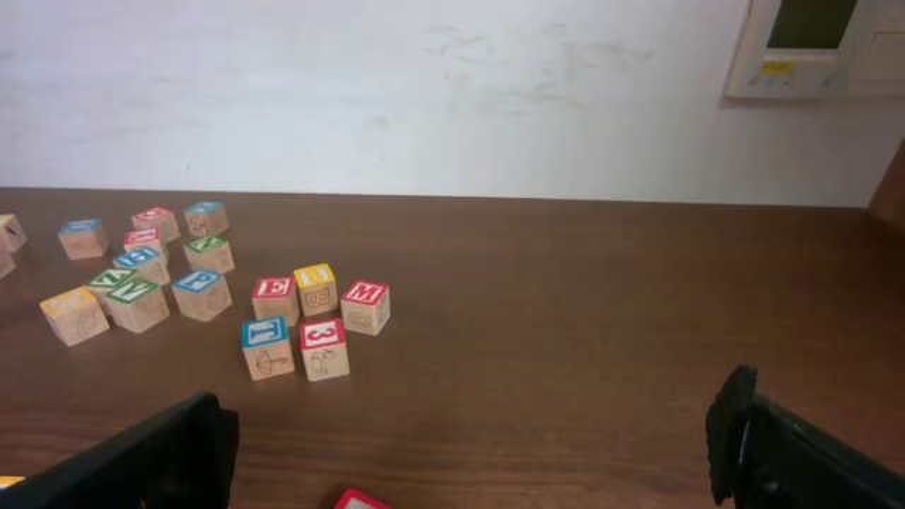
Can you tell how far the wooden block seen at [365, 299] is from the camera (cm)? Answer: 36.9 cm
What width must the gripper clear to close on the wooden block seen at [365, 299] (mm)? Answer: 38 mm
